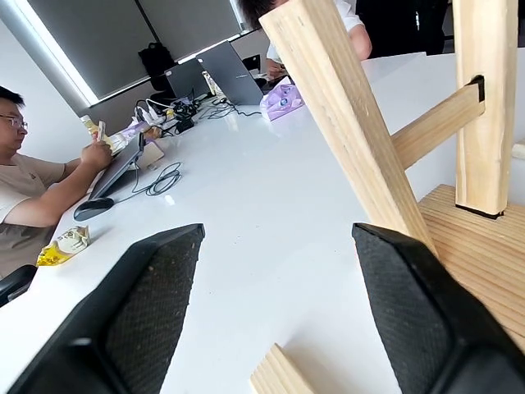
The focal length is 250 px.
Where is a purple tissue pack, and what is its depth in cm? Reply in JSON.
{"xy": [283, 100], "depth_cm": 72.9}
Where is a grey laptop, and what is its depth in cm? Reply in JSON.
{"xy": [223, 63], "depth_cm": 85.3}
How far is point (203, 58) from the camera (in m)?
0.913
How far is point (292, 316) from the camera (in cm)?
24.7
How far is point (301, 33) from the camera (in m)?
0.115
